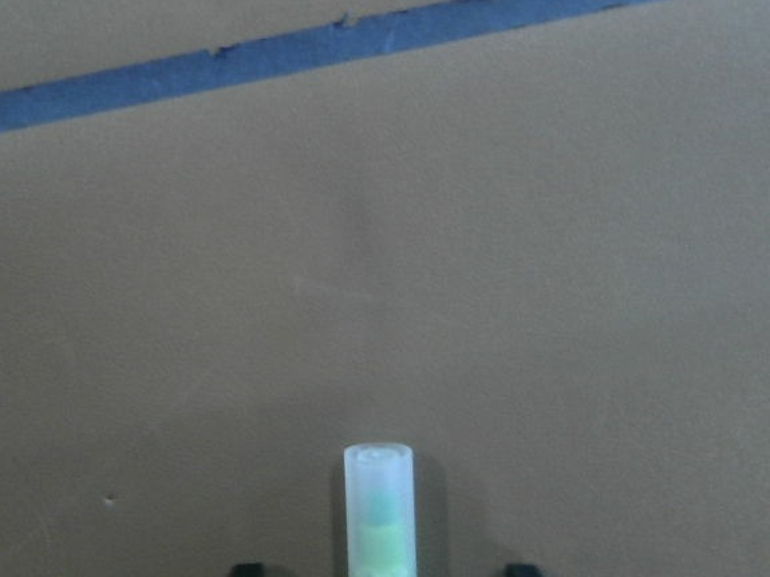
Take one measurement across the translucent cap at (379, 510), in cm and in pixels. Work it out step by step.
Physical span ≈ 1.5 cm
Opposite edges: (347, 511), (413, 509)
Span in pixels = √((413 - 347)² + (511 - 509)²) = 66 px
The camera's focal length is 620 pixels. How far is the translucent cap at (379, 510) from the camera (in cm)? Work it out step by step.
Distance = focal length · physical span / span in pixels = 620 · 1.5 / 66 = 14.1 cm
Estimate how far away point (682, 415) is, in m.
0.150
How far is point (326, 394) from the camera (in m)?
0.150
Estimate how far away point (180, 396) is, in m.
0.150
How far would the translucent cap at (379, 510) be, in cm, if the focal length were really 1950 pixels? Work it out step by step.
Distance = focal length · physical span / span in pixels = 1950 · 1.5 / 66 = 44.3 cm
